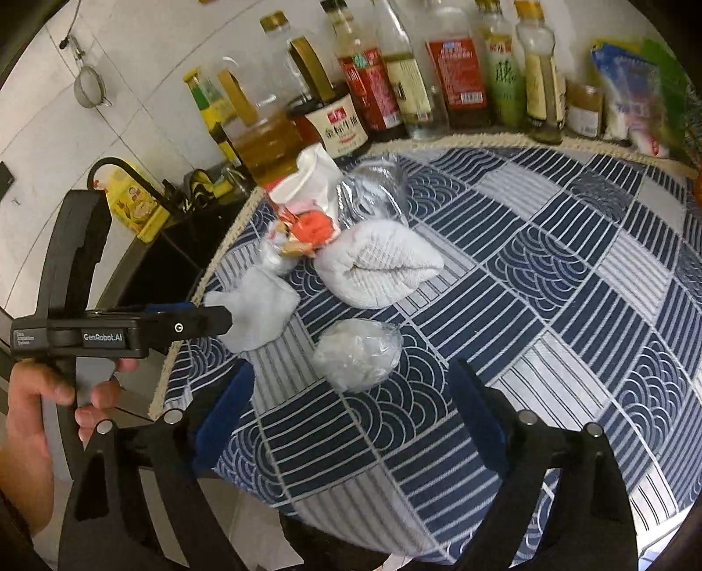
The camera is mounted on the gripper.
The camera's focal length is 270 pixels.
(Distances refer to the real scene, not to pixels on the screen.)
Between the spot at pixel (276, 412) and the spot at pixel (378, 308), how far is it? 0.118 meters
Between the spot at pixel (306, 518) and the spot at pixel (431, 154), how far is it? 0.398 meters
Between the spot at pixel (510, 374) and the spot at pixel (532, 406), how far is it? 0.027 meters
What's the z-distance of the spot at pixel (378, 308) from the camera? 0.213 meters
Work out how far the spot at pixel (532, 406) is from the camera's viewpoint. 0.129 meters
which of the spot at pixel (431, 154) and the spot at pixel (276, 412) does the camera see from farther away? the spot at pixel (431, 154)
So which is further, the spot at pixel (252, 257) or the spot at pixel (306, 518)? the spot at pixel (252, 257)
